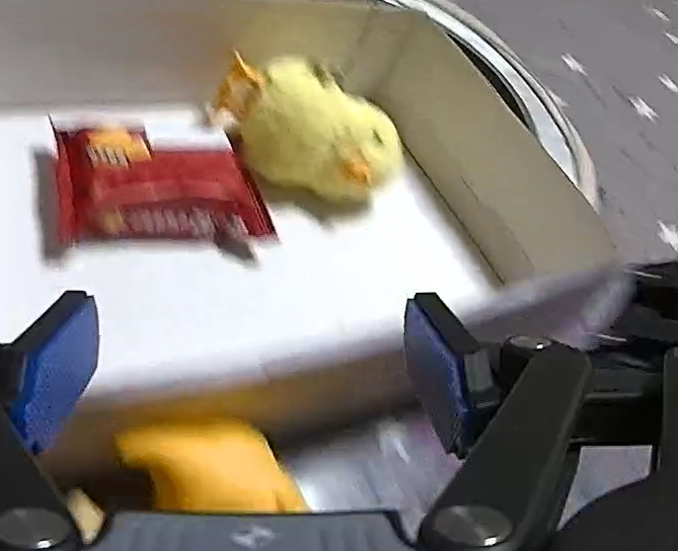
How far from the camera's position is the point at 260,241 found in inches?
12.88

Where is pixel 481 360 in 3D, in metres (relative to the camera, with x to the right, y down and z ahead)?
(0.022, 0.013, 0.116)

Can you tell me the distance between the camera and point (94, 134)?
0.294m

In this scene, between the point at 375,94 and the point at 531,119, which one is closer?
the point at 375,94

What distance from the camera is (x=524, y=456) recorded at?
0.081 meters

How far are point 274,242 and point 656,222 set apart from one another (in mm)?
271

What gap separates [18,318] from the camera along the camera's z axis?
0.846ft

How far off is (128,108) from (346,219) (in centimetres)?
11.7

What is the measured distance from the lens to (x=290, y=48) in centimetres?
36.7

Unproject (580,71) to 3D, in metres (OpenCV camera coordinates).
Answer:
(0.194, -0.154, 0.565)

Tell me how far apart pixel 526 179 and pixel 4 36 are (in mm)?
244

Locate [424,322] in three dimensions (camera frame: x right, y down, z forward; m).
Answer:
(0.015, 0.009, 0.138)

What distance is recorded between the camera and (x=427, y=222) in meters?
0.378

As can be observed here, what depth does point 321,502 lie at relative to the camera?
0.867ft

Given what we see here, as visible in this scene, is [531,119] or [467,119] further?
[531,119]

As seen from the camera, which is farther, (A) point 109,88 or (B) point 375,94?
(B) point 375,94

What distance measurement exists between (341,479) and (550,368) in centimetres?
18.3

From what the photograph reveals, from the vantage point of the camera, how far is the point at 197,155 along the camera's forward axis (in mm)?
307

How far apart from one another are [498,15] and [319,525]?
1.882 ft

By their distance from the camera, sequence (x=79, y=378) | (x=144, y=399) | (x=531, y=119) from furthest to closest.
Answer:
(x=531, y=119) → (x=144, y=399) → (x=79, y=378)

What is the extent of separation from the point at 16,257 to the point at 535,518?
25.0 centimetres

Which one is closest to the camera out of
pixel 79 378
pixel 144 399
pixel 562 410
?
pixel 562 410

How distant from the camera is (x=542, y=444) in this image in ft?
0.274
